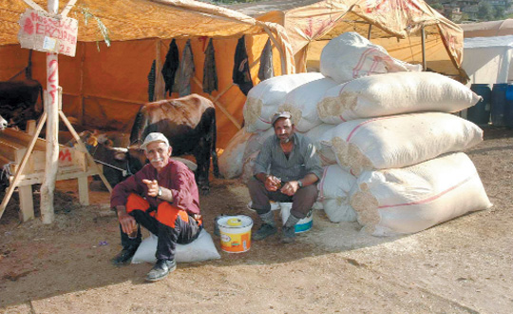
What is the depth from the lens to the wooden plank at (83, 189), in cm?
515.6
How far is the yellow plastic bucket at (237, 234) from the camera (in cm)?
396.3
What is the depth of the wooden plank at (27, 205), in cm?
465.2
